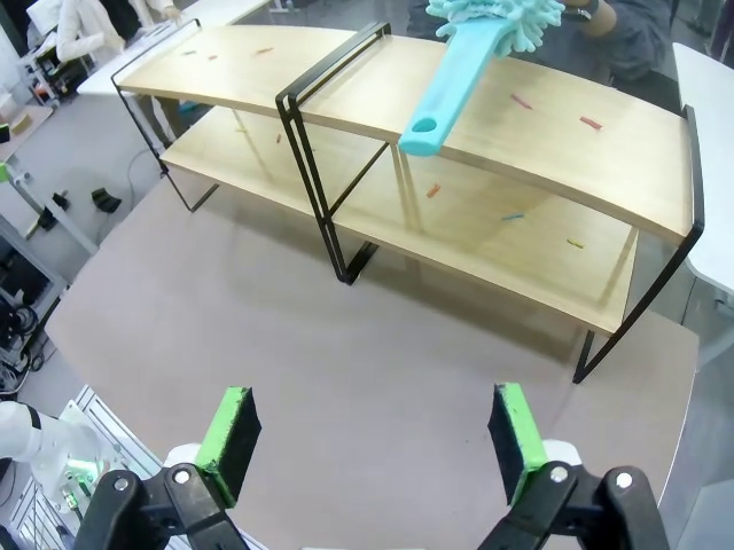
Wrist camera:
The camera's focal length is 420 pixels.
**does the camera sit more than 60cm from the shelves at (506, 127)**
No

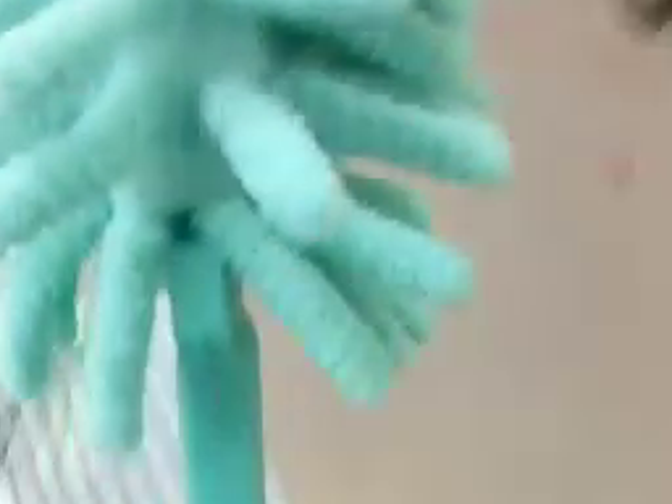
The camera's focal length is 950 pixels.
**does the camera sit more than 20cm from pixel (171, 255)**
No

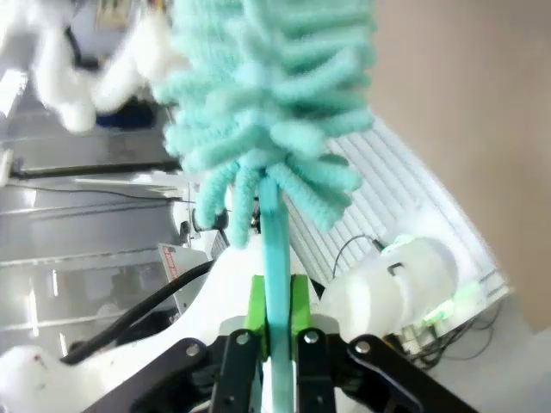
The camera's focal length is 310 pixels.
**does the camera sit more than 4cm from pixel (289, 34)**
Yes

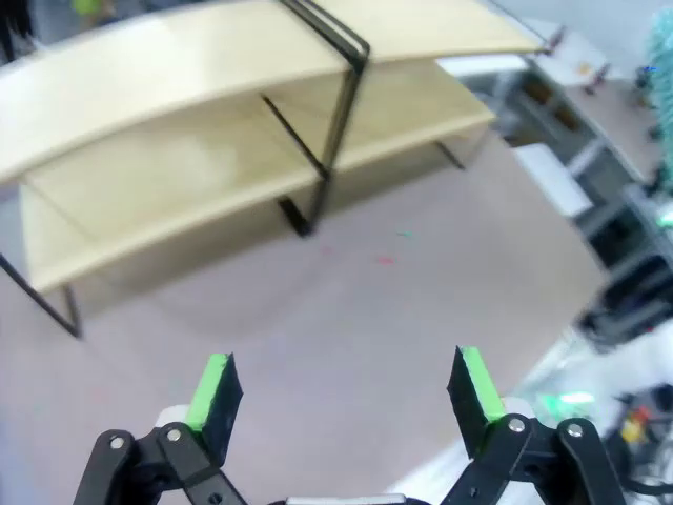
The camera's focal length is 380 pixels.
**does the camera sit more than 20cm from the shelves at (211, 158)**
Yes

